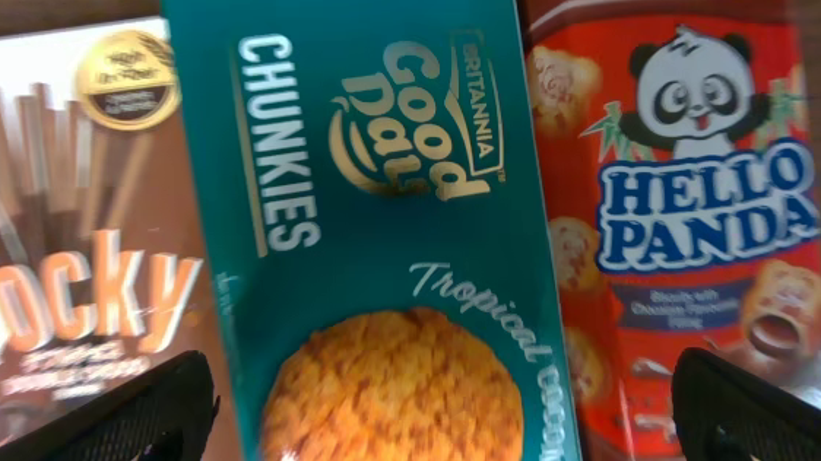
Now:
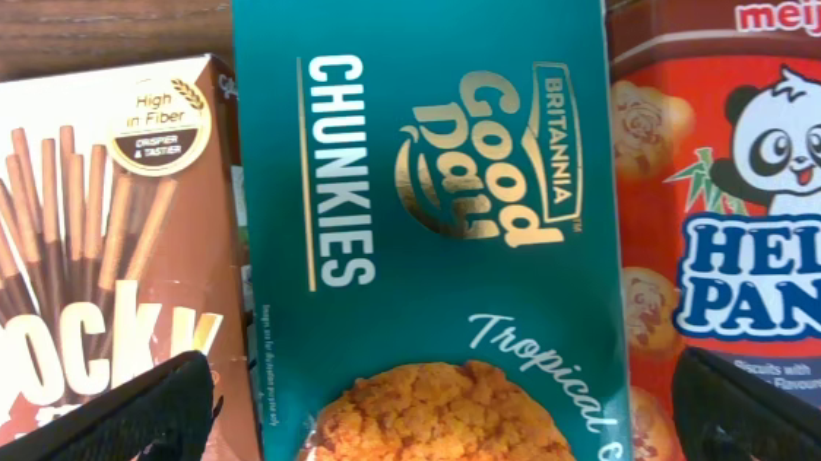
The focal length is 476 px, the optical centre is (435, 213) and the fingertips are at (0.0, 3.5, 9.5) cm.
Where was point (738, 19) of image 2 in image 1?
out of view
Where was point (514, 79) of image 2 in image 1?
[433, 47]
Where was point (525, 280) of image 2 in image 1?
[458, 230]
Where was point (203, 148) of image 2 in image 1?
[177, 103]
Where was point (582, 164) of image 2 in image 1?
[501, 119]
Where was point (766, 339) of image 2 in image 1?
[677, 270]
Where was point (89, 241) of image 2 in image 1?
[69, 194]
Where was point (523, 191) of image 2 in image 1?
[450, 149]
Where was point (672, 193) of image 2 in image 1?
[587, 146]
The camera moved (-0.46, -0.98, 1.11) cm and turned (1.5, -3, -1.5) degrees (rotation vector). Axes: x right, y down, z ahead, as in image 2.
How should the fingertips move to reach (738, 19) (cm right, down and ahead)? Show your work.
Match in image 1: out of view, so can't triangulate
Depth by eye ≈ 11.0 cm
Right of the camera ≈ 7.1 cm
Down from the camera ≈ -4.6 cm
Offset = (right, down, depth) - fingertips = (7.1, -4.6, 11.0) - (0.0, 3.5, 9.5) = (7.1, -8.1, 1.5) cm
Would the fingertips close on that exact spot? no
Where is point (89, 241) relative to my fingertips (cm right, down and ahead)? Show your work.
Match in image 1: (69, 194)
Lens distortion: small
Corrected for the turn = (69, 194) rotated by (-1.5, 3, 1.5) degrees = (108, 198)
Shift in y = 198 - 241 = -43 px
Pixels from centre = 198 - 213 = -15 px
Depth = (focal length · move down - pixels from centre · move ahead) / shift = (476 · (-0.98) - (-15) · 1.11) / (-43) = (-466.48 - (-16.65)) / (-43) = -449.83 / (-43) = 10.5 cm
Right of the camera = (x - centre x) · depth / focal length = (89 - 435) · 10.5 / 476 = -7.6 cm
Down from the camera = (y - centre y) · depth / focal length = (241 - 213) · 10.5 / 476 = 0.6 cm
Offset = (right, down, depth) - fingertips = (-7.6, 0.6, 10.5) - (0.0, 3.5, 9.5) = (-7.6, -2.9, 1.0) cm
Would the fingertips close on that exact spot? no
